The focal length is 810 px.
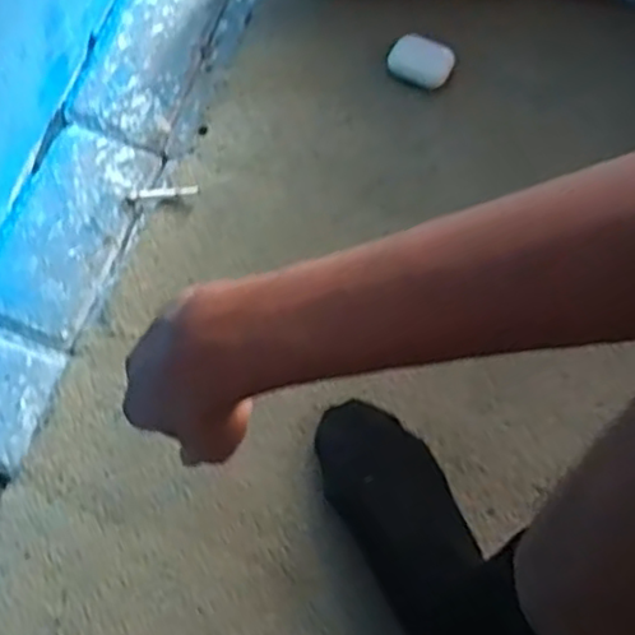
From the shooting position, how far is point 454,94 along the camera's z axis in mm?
798

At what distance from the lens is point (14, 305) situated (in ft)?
2.304

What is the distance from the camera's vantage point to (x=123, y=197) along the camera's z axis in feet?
2.452

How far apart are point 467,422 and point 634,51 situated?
0.399 m

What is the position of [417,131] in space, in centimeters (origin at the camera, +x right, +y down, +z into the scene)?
(9.3, -18.0, 78.6)

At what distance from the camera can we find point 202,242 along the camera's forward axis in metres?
0.732

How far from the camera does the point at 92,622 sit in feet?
2.019

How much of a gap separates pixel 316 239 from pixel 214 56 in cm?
22.1

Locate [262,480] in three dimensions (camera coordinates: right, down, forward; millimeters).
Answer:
(-48, 130, 666)

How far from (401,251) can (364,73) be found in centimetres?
55.5

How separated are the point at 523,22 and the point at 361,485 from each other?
1.529 ft

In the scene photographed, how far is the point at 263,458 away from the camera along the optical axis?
67.4cm

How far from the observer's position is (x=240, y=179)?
759mm

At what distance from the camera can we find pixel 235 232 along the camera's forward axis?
2.434 ft

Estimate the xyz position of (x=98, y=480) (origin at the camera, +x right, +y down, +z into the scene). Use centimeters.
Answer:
(-17.8, 13.0, 64.9)

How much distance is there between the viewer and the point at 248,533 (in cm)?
65.2
